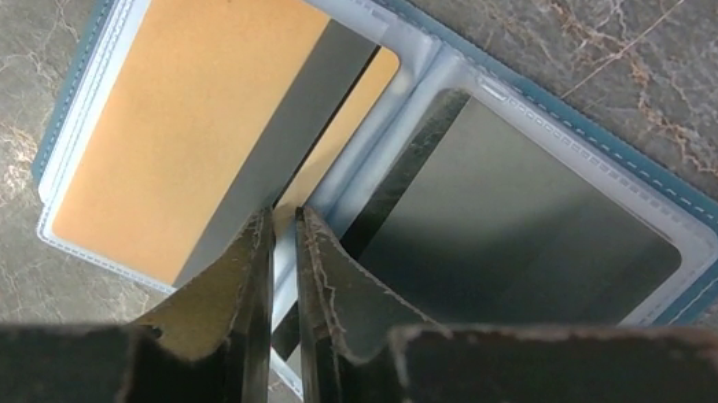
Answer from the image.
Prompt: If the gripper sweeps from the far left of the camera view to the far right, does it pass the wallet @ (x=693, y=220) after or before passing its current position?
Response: After.

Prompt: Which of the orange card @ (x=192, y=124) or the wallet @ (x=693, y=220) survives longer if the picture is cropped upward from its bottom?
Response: The orange card.

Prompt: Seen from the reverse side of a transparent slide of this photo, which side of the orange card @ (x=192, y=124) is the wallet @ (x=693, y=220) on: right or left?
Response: Left.

